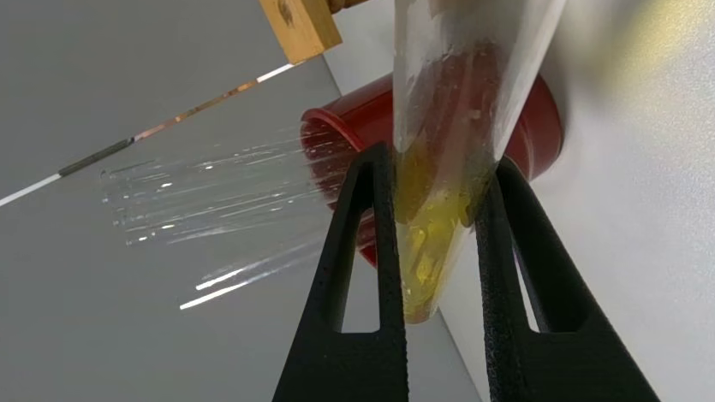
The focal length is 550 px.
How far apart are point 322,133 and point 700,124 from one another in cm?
14.3

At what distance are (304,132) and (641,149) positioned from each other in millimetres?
135

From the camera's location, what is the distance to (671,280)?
0.734ft

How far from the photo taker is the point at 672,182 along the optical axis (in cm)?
19.7

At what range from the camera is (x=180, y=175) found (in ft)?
1.284

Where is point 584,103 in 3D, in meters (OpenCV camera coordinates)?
(0.091, -0.039, 0.215)

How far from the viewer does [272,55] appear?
1.320 ft

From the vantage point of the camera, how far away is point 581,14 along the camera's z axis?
0.193 metres

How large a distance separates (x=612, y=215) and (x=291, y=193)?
24.8cm

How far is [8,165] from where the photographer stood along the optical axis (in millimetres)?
354

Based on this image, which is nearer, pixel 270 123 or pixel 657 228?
pixel 657 228

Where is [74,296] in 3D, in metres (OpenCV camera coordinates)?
(-0.188, 0.063, 0.380)

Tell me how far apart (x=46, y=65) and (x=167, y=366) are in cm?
22.0

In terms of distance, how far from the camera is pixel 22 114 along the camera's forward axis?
35.2cm

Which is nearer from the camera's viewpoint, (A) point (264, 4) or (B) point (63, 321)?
(A) point (264, 4)

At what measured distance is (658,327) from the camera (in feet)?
0.807

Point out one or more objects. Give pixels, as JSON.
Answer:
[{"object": "tube", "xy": [478, 7]}]

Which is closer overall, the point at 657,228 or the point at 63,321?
the point at 657,228
